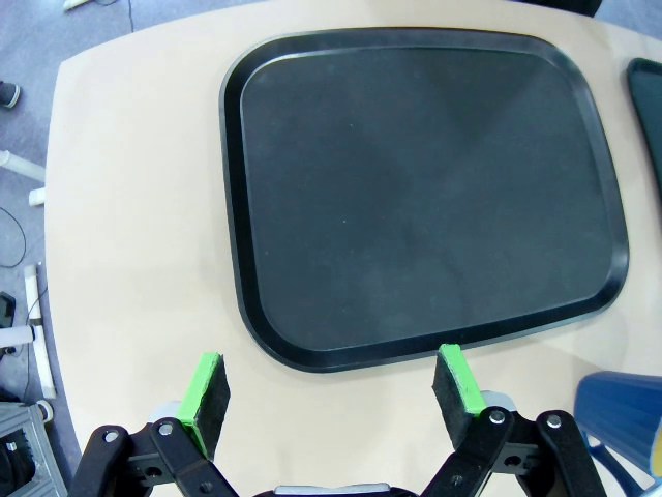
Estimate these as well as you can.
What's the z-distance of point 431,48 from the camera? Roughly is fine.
Roughly 286 millimeters.
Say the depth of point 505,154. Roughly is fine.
Roughly 282 millimeters.
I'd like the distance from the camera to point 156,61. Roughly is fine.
Roughly 278 millimeters.
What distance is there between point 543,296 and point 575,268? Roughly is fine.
Roughly 43 millimeters.
